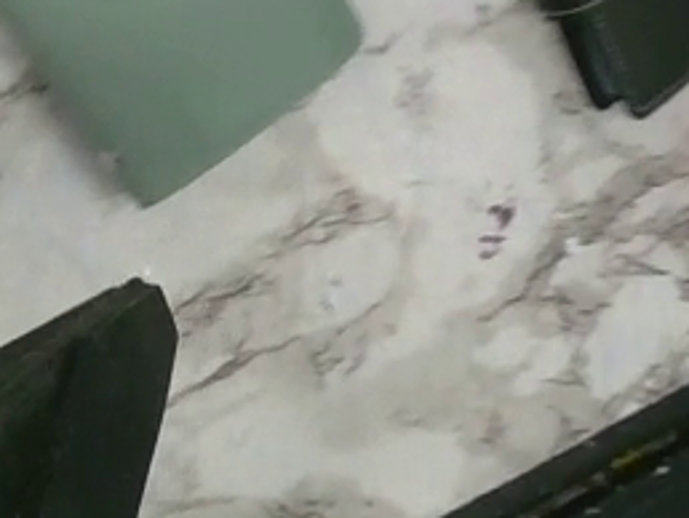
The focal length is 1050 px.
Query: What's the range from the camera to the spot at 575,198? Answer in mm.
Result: It's 362 millimeters away.
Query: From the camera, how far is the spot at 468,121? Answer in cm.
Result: That's 34 centimeters.
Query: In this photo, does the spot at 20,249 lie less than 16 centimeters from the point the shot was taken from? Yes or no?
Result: no
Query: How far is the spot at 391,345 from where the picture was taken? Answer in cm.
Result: The depth is 34 centimeters.
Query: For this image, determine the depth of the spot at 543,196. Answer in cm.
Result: It's roughly 36 centimeters from the lens.
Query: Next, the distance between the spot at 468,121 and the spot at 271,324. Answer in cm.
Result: Straight line: 9 centimeters.
